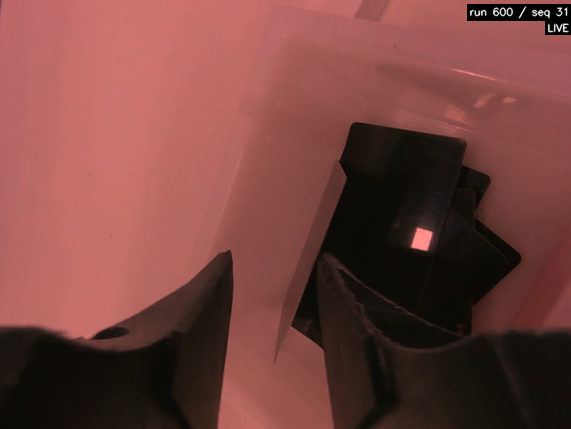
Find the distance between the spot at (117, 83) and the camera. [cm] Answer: 30.6
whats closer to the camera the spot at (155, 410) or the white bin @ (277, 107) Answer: spot at (155, 410)
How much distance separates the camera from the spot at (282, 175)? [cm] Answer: 16.1
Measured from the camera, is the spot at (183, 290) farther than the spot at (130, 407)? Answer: Yes
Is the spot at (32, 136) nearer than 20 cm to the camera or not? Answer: No
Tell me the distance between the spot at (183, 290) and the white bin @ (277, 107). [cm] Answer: 7.6
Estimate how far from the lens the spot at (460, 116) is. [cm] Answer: 16.4
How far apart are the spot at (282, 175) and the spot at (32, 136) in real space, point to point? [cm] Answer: 34.4
